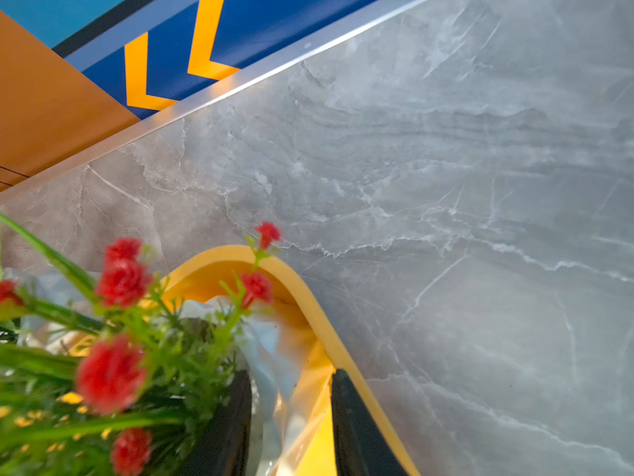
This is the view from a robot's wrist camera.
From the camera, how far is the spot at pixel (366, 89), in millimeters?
Looks like 220 mm.

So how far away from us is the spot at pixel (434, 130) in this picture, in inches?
Its depth is about 8 in.

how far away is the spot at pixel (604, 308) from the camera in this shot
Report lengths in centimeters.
About 16 cm.

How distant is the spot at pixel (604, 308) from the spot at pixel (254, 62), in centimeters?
About 32 cm.

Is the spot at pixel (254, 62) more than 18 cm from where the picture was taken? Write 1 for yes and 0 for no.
1

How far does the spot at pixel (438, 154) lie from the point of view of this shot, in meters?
Estimated at 0.20 m.

